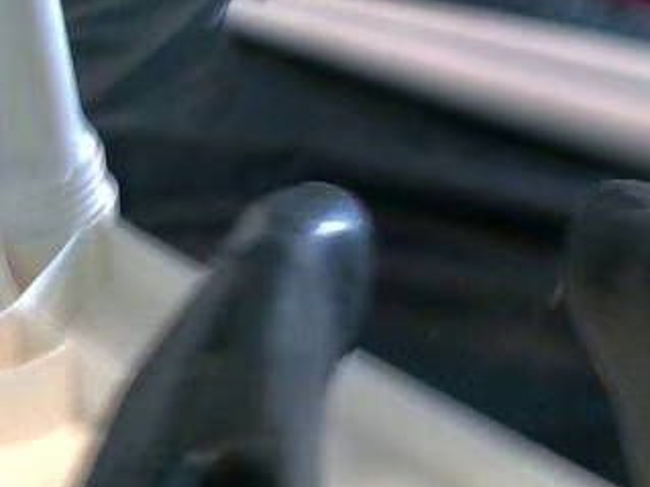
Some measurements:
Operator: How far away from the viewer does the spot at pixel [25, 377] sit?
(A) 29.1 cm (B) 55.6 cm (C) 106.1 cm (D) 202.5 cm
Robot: (A) 29.1 cm
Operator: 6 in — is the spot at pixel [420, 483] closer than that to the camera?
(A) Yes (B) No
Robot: (B) No
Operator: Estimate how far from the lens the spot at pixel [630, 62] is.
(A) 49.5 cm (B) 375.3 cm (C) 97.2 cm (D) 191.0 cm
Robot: (A) 49.5 cm
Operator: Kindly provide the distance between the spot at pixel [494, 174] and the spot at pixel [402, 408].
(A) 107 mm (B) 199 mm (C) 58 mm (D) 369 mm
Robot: (B) 199 mm
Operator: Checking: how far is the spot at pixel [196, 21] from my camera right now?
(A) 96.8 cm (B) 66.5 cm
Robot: (B) 66.5 cm
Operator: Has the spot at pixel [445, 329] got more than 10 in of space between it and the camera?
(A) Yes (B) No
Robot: (A) Yes
